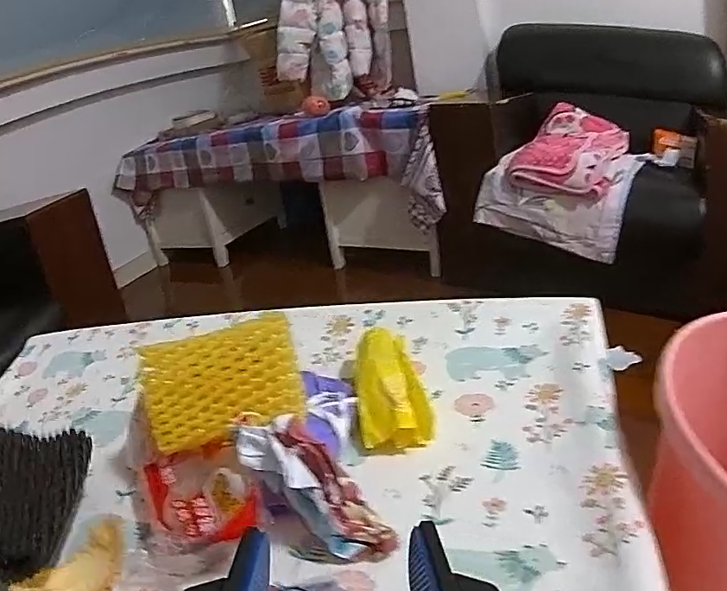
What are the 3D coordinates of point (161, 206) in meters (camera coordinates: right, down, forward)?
(-0.819, -0.390, 2.071)

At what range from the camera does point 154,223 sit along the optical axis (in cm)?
213.1

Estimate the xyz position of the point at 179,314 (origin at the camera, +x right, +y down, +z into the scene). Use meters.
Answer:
(-0.625, 0.049, 1.744)

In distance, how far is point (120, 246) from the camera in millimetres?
2056

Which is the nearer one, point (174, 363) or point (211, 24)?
point (174, 363)

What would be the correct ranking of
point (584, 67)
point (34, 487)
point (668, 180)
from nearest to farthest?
point (34, 487) < point (668, 180) < point (584, 67)

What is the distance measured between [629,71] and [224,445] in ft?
5.73

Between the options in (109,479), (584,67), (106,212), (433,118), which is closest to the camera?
(109,479)

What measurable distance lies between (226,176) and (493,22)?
1149mm

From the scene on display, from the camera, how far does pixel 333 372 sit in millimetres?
356

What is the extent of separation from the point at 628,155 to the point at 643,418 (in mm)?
742

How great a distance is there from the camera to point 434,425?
295 mm

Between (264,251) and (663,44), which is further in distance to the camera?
(264,251)

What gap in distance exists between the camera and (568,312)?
1.216ft

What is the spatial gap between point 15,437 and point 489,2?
2061mm

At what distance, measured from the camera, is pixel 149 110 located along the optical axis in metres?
2.08

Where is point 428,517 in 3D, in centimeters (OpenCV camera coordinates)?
(3.2, 10.3, 23.4)

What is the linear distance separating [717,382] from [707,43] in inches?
67.23

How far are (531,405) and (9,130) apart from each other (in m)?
1.94

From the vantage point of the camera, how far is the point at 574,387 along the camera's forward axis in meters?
0.30

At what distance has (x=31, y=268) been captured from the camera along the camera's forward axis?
104.9cm

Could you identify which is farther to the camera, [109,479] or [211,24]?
[211,24]

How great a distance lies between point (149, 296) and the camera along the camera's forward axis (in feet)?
6.38
